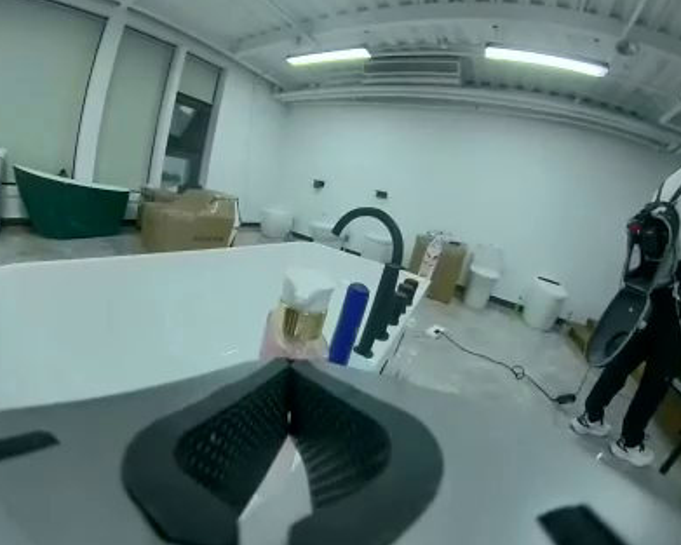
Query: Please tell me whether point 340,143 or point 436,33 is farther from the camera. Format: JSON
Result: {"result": "point 340,143"}
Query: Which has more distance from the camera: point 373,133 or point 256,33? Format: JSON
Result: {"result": "point 373,133"}
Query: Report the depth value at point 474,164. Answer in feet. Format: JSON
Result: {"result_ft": 10.3}
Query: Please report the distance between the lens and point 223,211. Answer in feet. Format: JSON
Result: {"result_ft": 7.8}
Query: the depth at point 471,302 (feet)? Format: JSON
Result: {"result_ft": 9.8}
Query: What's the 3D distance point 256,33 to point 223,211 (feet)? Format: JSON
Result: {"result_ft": 8.1}
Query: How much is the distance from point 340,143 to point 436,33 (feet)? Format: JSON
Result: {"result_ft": 7.0}
